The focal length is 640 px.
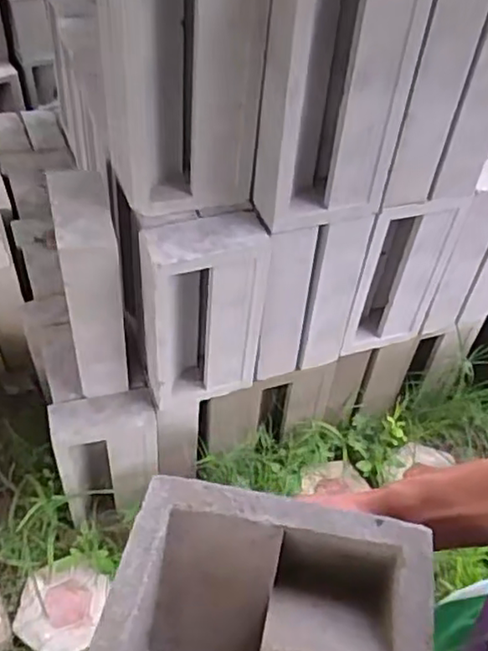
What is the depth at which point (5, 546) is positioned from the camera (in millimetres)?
1394

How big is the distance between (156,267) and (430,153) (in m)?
0.502

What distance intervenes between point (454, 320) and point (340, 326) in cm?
33.3

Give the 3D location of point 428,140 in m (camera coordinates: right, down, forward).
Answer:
(0.306, -0.306, 1.063)

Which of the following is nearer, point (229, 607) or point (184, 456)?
point (229, 607)

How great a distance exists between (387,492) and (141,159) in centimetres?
78.1

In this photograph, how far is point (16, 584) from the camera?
1.372 metres

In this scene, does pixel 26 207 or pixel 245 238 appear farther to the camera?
pixel 26 207

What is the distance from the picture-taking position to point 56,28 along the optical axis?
1.448m

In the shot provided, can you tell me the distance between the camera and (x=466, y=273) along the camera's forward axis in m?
1.390

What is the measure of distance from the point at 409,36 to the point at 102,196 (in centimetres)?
54.6

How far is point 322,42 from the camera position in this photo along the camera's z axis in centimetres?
89.0

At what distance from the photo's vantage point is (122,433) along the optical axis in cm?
126.8

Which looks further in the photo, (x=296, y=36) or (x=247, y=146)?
(x=247, y=146)

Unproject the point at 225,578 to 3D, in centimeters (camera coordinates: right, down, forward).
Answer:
(-1.2, 17.2, 43.2)

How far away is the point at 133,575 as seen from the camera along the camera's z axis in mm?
401

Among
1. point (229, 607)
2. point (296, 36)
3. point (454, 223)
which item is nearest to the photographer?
point (229, 607)

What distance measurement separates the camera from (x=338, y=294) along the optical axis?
1262 mm

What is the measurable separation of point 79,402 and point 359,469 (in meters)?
0.721

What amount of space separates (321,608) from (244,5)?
76.1 centimetres

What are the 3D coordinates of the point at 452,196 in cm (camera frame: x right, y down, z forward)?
(38.2, -23.6, 117.1)

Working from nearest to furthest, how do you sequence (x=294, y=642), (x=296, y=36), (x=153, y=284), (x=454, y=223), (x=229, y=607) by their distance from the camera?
(x=294, y=642), (x=229, y=607), (x=296, y=36), (x=153, y=284), (x=454, y=223)

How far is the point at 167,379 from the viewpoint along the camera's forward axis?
1.222 m
